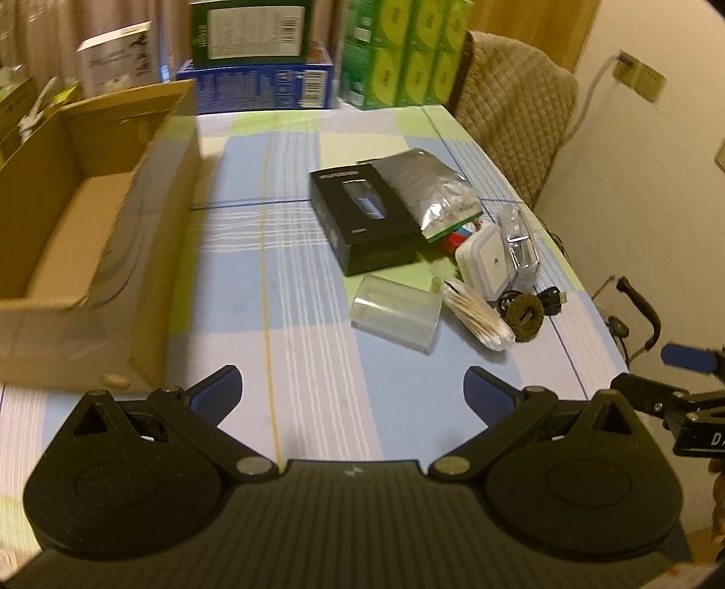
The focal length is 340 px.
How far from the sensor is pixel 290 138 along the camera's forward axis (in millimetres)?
484

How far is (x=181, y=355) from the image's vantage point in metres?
0.255

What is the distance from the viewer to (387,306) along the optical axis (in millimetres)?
292

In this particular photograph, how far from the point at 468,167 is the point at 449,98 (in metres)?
0.346

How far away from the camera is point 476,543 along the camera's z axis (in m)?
0.039

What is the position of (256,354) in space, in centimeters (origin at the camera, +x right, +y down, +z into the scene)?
(-8.1, 5.6, 26.8)

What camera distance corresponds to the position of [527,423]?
0.224ft

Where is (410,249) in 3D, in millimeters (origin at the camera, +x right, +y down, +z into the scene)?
(57, -38, 336)

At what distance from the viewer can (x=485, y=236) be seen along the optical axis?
31.0 centimetres

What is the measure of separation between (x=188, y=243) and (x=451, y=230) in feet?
0.922

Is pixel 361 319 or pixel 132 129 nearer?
pixel 361 319

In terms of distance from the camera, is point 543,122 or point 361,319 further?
point 543,122

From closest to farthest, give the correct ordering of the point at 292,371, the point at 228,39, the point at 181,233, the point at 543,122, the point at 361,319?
1. the point at 292,371
2. the point at 361,319
3. the point at 181,233
4. the point at 228,39
5. the point at 543,122

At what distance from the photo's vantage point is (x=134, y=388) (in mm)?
206

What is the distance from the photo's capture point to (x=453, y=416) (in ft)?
0.838

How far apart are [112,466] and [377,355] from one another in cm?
24.7

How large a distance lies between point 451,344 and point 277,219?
0.228 metres
